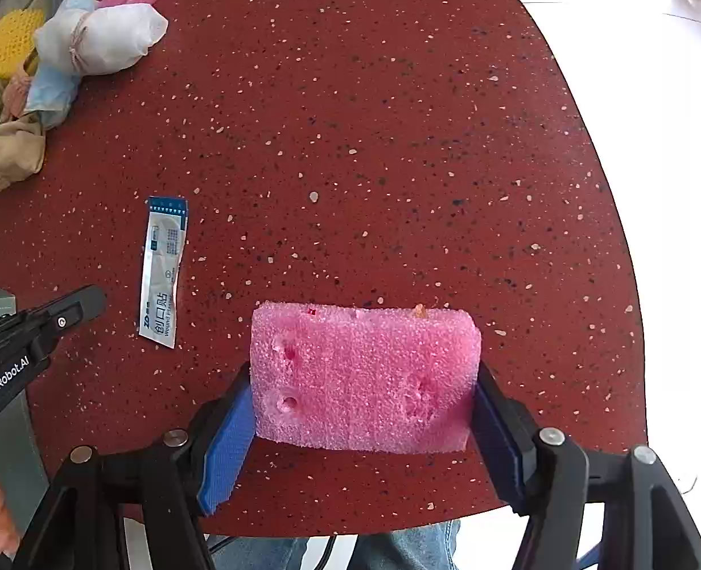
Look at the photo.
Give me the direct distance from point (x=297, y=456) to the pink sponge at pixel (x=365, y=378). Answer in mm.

About 110 mm, straight-line.

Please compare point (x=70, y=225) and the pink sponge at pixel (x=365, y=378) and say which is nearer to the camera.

The pink sponge at pixel (x=365, y=378).

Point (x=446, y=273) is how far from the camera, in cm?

Approximately 15.8 cm.

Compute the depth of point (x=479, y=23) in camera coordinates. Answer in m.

About 0.143 m from the camera.

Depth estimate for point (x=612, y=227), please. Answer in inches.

Estimated at 5.5 in.

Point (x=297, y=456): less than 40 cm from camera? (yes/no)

Yes.

